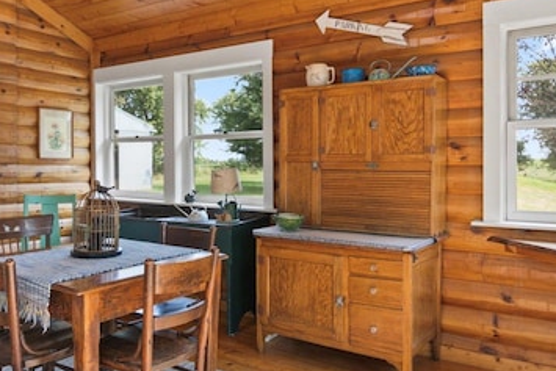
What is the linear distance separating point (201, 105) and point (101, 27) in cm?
130

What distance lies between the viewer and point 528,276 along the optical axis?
11.2 feet

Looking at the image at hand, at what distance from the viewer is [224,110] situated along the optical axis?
15.5 feet

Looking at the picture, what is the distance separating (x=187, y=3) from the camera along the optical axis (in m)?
4.45

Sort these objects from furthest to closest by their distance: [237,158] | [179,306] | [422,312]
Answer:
[237,158]
[422,312]
[179,306]

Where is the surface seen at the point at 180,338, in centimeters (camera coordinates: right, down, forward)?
(-47, 73, 260)

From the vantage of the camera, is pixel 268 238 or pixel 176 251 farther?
pixel 268 238

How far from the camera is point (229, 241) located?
13.0ft

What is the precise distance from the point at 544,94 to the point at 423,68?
723 mm

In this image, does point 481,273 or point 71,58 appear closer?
point 481,273

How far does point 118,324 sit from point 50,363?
0.40m

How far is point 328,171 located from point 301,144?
269mm

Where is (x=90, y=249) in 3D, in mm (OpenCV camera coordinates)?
(-941, 320, 2668)

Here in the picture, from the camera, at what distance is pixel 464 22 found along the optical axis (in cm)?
352

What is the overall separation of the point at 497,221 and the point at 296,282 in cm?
126

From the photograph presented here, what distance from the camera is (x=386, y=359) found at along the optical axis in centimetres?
325

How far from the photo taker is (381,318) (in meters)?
3.23

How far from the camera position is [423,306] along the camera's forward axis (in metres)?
3.40

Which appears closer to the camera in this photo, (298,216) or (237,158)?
(298,216)

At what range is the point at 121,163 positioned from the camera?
546cm

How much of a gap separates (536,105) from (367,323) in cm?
167

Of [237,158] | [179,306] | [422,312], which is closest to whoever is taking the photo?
[179,306]

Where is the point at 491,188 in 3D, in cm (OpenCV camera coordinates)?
(128, 2, 348)
